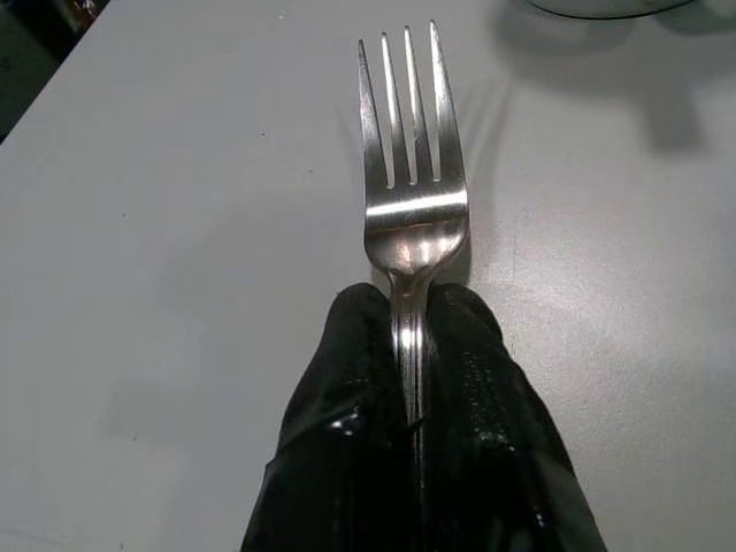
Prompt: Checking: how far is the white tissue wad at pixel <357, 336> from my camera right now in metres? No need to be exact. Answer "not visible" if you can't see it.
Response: not visible

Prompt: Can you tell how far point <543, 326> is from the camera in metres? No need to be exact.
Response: 0.11

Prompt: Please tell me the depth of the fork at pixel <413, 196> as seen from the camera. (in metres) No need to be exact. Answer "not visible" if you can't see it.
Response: 0.11

